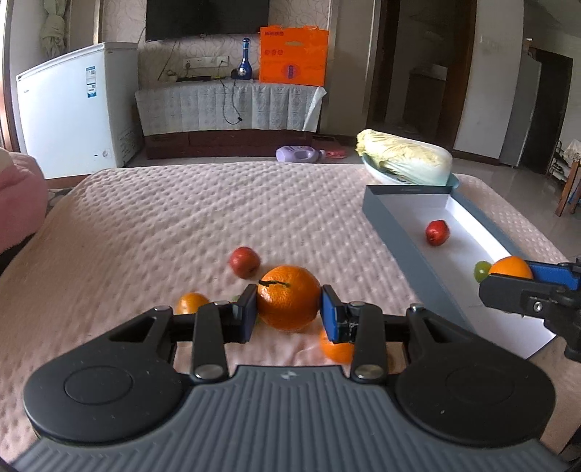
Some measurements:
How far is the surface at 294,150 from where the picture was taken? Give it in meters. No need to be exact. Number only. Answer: 1.69
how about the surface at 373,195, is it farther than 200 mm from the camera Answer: Yes
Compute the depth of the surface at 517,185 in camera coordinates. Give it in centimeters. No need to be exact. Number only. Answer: 210
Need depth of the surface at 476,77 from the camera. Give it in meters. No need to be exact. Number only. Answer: 1.86
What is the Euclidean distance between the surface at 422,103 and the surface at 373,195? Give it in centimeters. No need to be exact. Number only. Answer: 324
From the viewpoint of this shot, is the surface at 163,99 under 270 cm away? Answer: Yes
